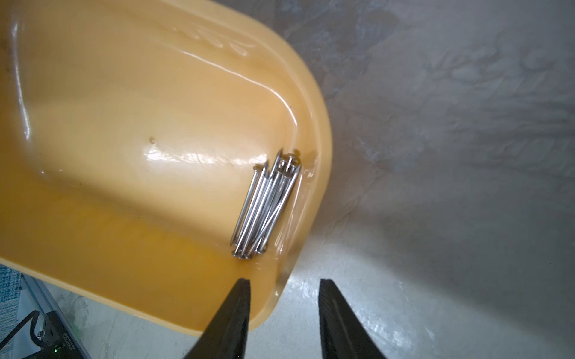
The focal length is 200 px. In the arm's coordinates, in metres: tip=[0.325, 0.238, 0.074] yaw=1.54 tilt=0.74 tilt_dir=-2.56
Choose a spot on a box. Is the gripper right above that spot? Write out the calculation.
Box: pixel (124, 124)
Spot straight below the gripper: (322, 261)
Error right in the picture ≈ -0.129 m
Error up in the picture ≈ 0.092 m
Picture right, in the arm's axes = (cos(yaw), sin(yaw)) = (cos(1.54), sin(1.54)) = (0.031, 1.000)
Picture up, in the arm's axes = (-sin(yaw), cos(yaw)) = (-1.000, 0.031)
Move = error right · picture right + error up · picture up = -0.129 · (0.031, 1.000) + 0.092 · (-1.000, 0.031) = (-0.096, -0.126) m
Target = tip + move = (0.325, 0.238) + (-0.096, -0.126) = (0.229, 0.112) m
Distance to move = √((-0.096)² + (-0.126)²) = 0.158 m
Lined up (within 0.02 m)? 0.158 ≥ 0.02, so no
